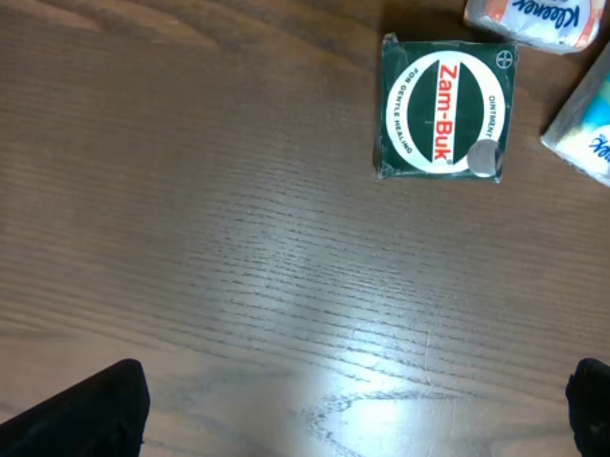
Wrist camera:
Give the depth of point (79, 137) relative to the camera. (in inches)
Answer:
The depth is 9.8 in.
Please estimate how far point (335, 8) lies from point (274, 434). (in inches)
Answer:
I get 10.1 in.
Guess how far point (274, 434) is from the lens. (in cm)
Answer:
Close to 28.7 cm.
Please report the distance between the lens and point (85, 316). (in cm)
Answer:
28.1 cm or so.
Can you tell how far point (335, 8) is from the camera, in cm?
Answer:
The camera is 21.3 cm from point (335, 8).
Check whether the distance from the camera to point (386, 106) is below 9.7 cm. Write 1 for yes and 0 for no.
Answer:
0
